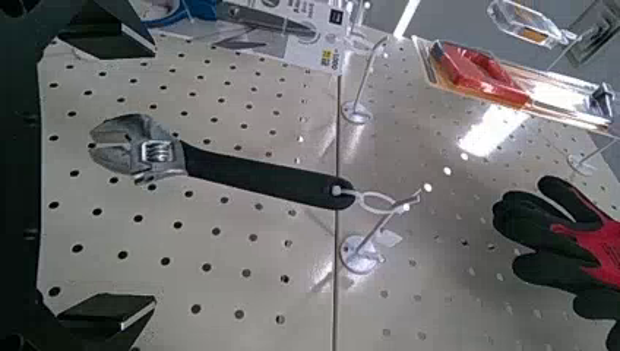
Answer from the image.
* **the pegboard hook @ 361,253 depth value (cm):** 26.6
* **est. distance the black wrench @ 256,173 to the pegboard hook @ 361,253 (cm):** 13.3
* **range to the surface at 196,236 (cm):** 24.1
